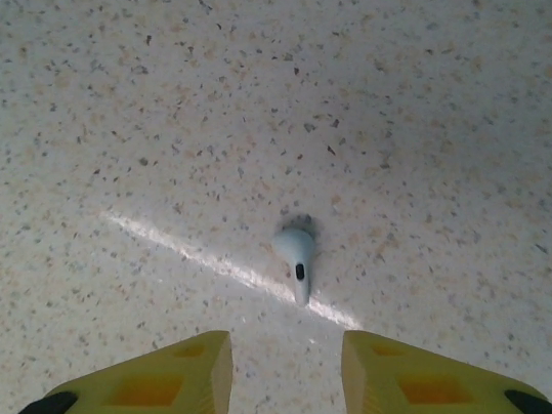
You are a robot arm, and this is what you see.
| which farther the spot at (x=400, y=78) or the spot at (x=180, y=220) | spot at (x=180, y=220) |
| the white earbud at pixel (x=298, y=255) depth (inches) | 6.0 |
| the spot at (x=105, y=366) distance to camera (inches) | 7.8 |
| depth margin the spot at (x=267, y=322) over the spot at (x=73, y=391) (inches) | 4.4 |
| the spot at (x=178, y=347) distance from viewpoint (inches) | 3.2 |
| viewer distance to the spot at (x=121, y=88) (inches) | 6.4 |
